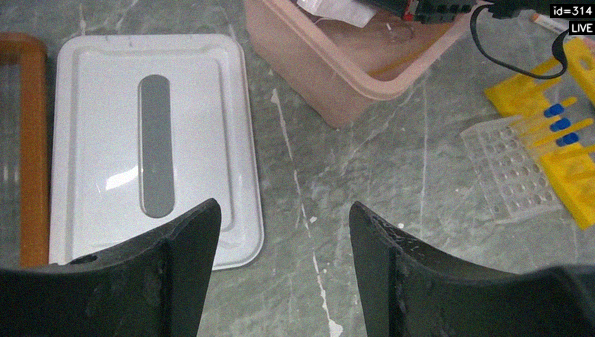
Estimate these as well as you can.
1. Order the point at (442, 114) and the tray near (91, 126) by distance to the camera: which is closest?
The tray near (91, 126).
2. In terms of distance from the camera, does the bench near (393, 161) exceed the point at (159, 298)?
Yes.
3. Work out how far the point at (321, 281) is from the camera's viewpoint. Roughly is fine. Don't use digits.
Three hundred forty-six millimetres.
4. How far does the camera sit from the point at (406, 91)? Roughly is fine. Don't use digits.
Four hundred thirty-one millimetres.
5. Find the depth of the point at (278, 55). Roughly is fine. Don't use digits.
Three hundred fifty-two millimetres.
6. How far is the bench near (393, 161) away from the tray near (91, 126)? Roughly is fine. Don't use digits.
Three hundred sixty-three millimetres.
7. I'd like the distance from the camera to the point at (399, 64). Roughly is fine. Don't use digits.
Four hundred thirty-two millimetres.
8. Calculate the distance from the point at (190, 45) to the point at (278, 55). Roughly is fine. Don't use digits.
One hundred nineteen millimetres.
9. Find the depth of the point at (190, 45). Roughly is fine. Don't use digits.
Three hundred eighty-one millimetres.
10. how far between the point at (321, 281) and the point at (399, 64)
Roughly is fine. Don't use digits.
Three hundred fifteen millimetres.
